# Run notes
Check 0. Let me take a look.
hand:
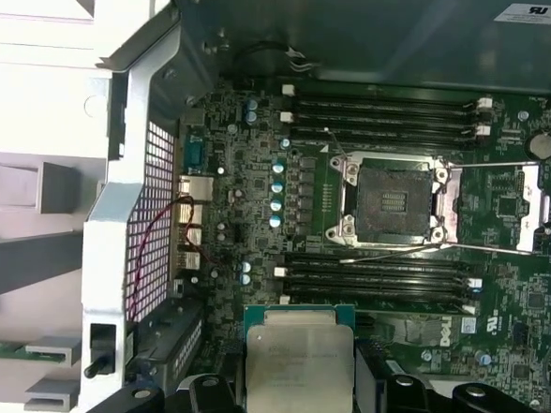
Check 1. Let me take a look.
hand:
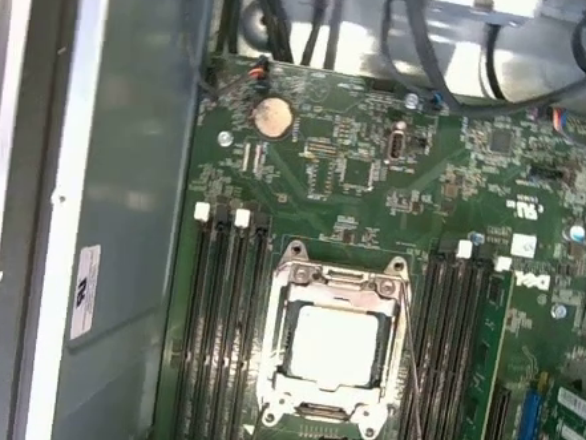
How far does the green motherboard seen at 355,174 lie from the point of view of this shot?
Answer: 286 millimeters
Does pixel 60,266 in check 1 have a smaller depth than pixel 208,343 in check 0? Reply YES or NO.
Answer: YES
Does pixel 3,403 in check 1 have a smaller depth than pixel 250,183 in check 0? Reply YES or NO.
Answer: YES
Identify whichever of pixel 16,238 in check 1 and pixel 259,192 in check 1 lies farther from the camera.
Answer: pixel 259,192 in check 1
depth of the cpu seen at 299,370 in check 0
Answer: 142 millimeters
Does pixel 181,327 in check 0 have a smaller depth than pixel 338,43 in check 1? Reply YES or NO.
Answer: YES
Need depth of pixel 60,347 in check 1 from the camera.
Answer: 138 millimeters
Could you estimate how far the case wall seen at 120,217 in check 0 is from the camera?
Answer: 141 millimeters
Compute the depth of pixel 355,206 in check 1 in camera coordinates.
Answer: 286 millimeters
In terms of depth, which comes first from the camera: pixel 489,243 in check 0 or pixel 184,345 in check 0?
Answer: pixel 184,345 in check 0
